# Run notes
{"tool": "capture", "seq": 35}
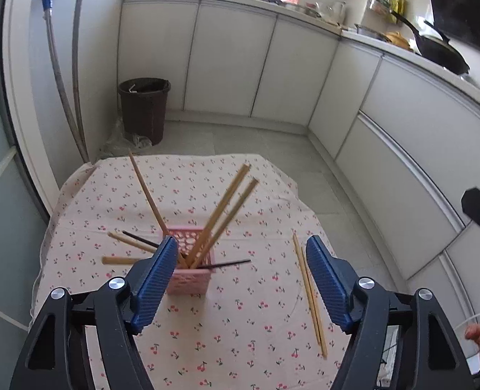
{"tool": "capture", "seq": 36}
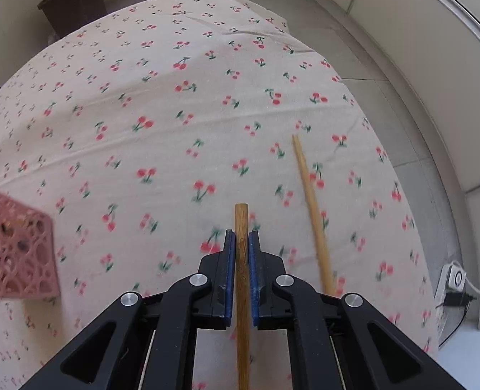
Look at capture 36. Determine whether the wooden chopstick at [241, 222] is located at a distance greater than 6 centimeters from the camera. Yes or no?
yes
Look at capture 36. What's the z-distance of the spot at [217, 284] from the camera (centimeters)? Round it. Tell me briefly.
Somewhere near 7 centimeters.
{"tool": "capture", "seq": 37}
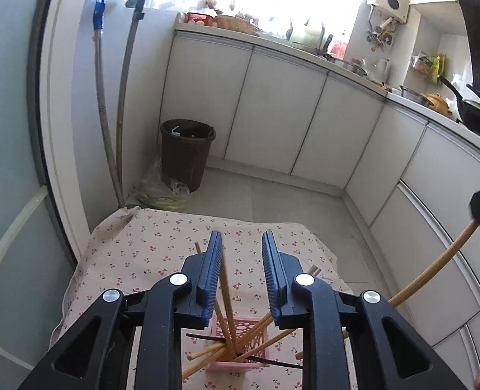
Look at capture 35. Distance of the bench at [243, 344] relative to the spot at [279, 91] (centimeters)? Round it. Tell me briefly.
Close to 124 centimeters.
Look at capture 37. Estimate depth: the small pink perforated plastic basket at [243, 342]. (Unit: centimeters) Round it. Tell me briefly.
I'd say 27 centimeters.
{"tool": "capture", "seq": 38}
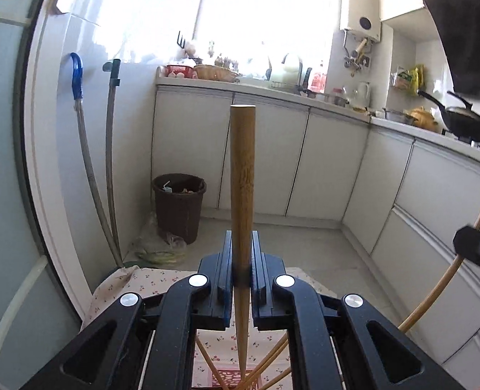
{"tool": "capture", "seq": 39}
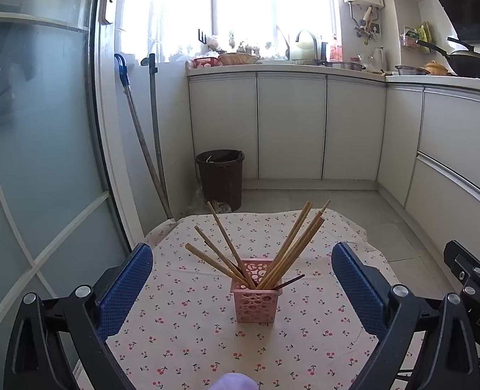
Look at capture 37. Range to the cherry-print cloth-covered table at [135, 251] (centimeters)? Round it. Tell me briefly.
Somewhere near 43 centimeters.
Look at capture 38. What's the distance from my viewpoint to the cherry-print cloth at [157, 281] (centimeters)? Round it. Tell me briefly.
That's 51 centimeters.
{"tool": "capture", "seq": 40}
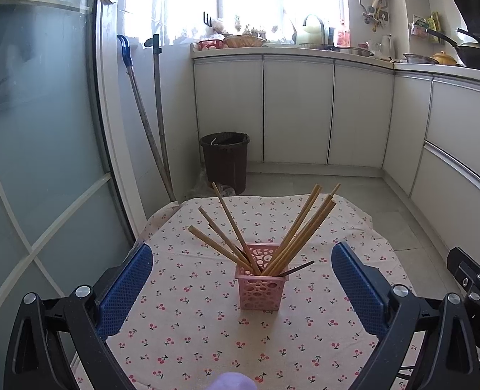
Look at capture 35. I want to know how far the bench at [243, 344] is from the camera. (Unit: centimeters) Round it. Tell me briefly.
About 29 centimeters.
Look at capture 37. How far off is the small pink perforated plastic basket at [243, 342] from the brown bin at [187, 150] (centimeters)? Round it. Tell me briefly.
Straight line: 79 centimeters.
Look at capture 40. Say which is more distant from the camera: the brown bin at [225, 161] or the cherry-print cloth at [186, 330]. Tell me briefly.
The brown bin is deeper.
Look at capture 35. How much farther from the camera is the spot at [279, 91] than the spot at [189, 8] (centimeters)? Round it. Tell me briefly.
Estimated 42 centimeters.
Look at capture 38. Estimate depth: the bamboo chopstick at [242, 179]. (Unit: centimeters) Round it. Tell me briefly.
Roughly 7 centimeters from the viewpoint.
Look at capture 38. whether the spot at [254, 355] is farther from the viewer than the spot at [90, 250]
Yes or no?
no
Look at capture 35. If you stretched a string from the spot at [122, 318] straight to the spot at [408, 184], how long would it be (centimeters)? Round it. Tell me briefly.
~90 centimeters
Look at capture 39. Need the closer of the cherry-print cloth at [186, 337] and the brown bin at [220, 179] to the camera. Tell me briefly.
The cherry-print cloth is in front.
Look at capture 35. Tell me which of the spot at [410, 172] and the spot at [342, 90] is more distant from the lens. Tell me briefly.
The spot at [342, 90] is the farther one.
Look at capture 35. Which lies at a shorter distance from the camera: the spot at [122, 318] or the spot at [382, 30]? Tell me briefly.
I'd say the spot at [122, 318].
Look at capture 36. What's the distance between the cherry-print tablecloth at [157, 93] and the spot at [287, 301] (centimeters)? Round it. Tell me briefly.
Estimated: 18 centimeters.
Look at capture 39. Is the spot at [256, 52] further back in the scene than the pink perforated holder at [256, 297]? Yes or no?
yes
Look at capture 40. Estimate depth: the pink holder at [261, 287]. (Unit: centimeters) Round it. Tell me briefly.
That's 31 centimeters.
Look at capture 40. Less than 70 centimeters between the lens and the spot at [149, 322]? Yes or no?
yes
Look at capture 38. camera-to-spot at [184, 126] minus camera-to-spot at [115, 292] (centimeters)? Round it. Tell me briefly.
It's 62 centimeters farther away.
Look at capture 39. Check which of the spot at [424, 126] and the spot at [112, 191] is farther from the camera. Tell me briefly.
I'd go with the spot at [424, 126].
